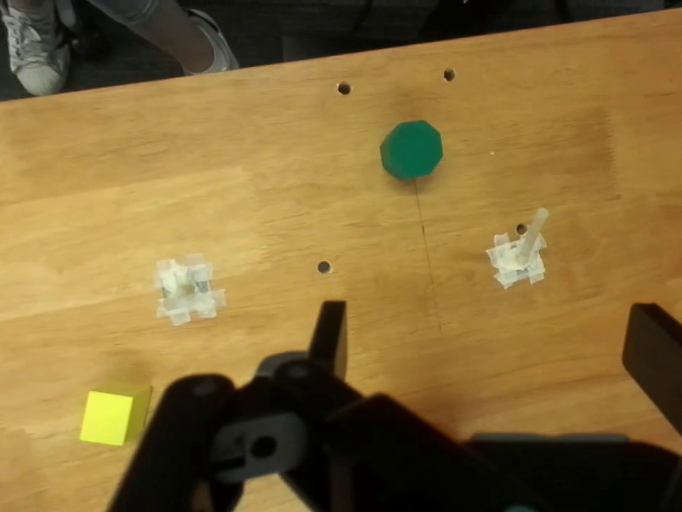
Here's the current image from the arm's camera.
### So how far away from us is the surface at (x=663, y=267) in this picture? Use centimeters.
Roughly 41.7 centimeters

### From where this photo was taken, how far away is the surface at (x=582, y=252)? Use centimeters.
Roughly 41.1 centimeters

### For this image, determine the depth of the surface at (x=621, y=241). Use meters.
Roughly 0.413 meters

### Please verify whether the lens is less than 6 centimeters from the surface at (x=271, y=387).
No

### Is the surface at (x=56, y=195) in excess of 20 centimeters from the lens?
Yes

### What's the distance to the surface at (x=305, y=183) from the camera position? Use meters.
Roughly 0.389 meters

